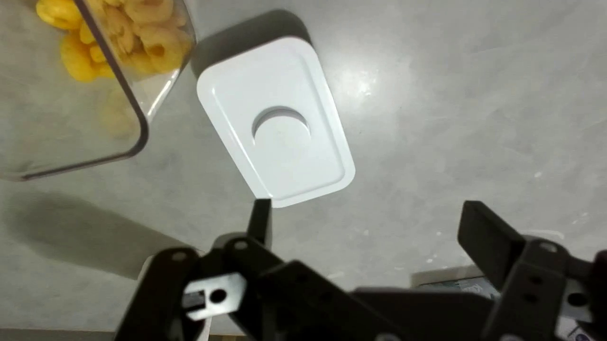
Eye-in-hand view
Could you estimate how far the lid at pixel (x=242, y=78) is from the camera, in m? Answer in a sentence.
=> In camera coordinates, the lid at pixel (x=242, y=78) has a depth of 0.284 meters.
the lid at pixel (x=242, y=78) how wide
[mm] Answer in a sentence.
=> The span of the lid at pixel (x=242, y=78) from edge to edge is 105 millimeters.
